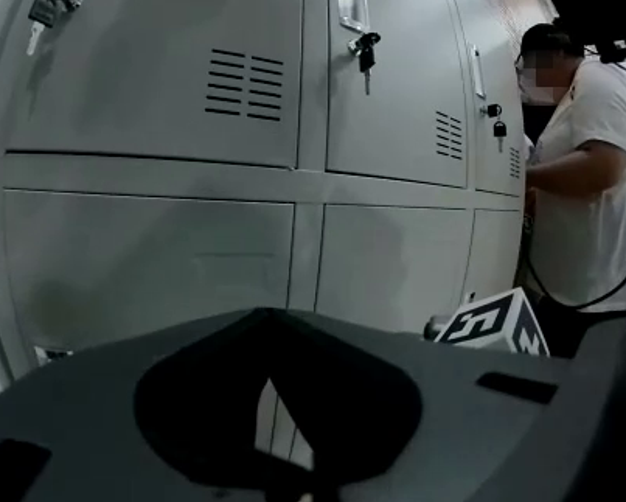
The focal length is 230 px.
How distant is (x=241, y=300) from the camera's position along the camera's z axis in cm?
20.9

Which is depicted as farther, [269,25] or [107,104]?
[269,25]

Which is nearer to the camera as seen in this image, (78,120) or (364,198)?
(78,120)

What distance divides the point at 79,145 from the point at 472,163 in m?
0.497

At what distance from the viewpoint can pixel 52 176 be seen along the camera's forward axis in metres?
0.105

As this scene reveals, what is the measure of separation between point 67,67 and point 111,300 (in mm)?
201

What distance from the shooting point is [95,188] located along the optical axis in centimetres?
12.6

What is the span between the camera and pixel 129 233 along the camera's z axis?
14.8 centimetres

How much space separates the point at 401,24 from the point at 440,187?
0.743 feet

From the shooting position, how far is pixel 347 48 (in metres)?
0.193

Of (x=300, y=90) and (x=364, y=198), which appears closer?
(x=300, y=90)

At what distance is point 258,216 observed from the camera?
19.5 cm

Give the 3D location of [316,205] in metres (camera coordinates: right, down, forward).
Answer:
(0.004, -0.042, 0.219)

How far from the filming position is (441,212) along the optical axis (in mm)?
316

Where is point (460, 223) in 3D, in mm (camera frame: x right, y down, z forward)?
(230, -35, 346)

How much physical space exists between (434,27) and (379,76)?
0.601 feet

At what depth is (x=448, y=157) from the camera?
302mm

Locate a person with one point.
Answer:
[592,182]
